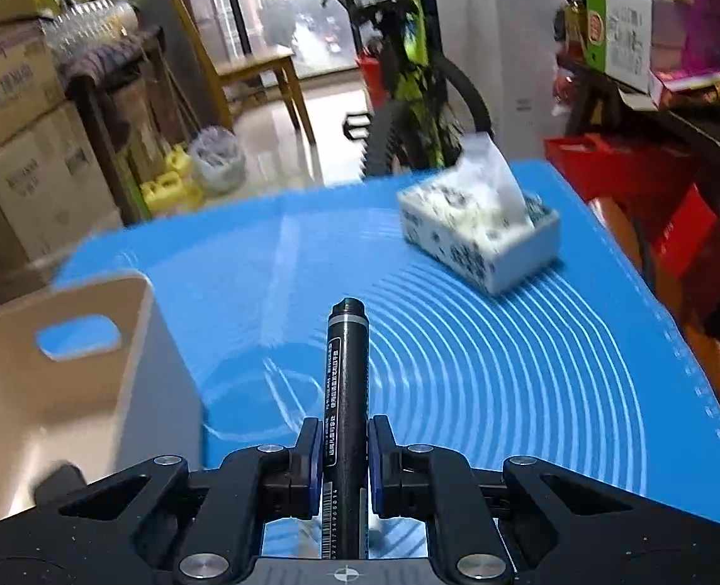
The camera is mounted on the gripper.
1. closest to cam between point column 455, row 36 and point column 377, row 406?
Point column 377, row 406.
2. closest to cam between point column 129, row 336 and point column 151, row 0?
Point column 129, row 336.
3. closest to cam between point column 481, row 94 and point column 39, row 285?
Point column 39, row 285.
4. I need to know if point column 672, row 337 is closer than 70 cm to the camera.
Yes.
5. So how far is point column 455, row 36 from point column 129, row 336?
163.1 cm.
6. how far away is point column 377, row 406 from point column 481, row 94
143.4 cm.
